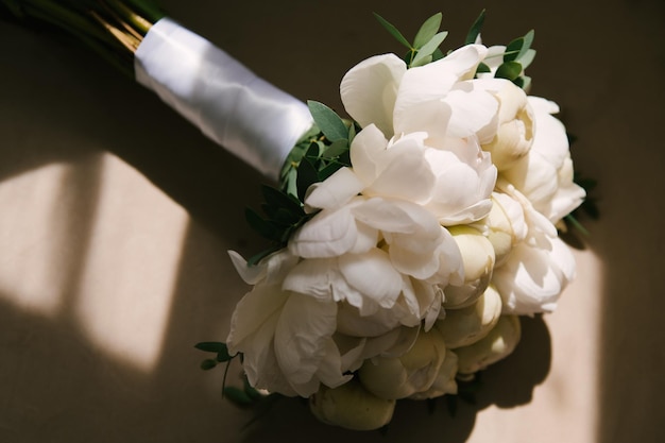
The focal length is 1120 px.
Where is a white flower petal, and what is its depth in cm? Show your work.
Position in the image: (304, 340)
Edge pixels: (299, 394), (308, 296)
Apparent size = √((308 − 299)² + (394 − 296)²) = 98 px
Actual size ≈ 4.9 cm
Distance from the camera = focal length × actual size ÷ apparent size = 1120 × 4.9 ÷ 98 = 56.0 cm
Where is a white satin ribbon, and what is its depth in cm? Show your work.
Position in the image: (221, 97)
Edge pixels: (145, 39), (291, 148)
Apparent size = √((291 − 145)² + (148 − 39)²) = 182 px
Actual size ≈ 11.5 cm
Distance from the camera = focal length × actual size ÷ apparent size = 1120 × 11.5 ÷ 182 = 70.8 cm
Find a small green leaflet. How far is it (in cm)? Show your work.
Position in the image: (392, 31)
Edge pixels: (374, 13), (410, 48)
Apparent size = √((410 − 374)² + (48 − 13)²) = 50 px
Actual size ≈ 2.8 cm
Distance from the camera = focal length × actual size ÷ apparent size = 1120 × 2.8 ÷ 50 = 62.7 cm
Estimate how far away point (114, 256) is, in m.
0.713
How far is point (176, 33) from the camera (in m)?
0.711
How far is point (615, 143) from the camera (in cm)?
75.9
